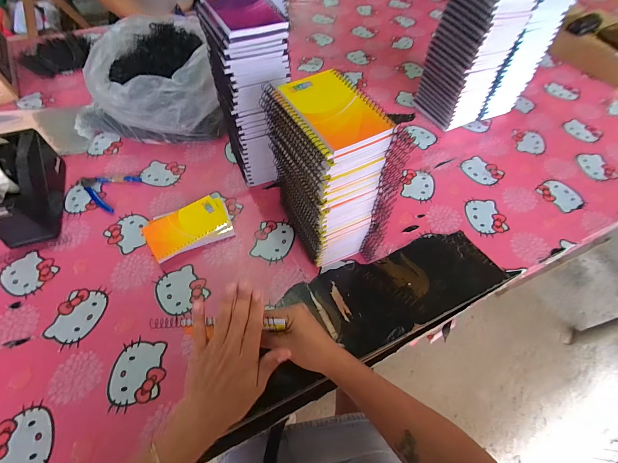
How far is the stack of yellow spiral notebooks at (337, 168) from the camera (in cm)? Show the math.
Edges: (322, 71), (358, 253)
Real size across the line of sight ≈ 27.3 cm
Apparent size = √((358 - 322)² + (253 - 71)²) = 186 px
Focal length ≈ 300 px
Depth = focal length × real size / apparent size = 300 × 27.3 / 186 = 44.0 cm
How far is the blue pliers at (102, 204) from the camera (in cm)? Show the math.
Edges: (80, 184), (142, 181)
Real size across the line of sight ≈ 12.2 cm
Apparent size = √((142 - 80)² + (184 - 181)²) = 62 px
Depth = focal length × real size / apparent size = 300 × 12.2 / 62 = 59.0 cm
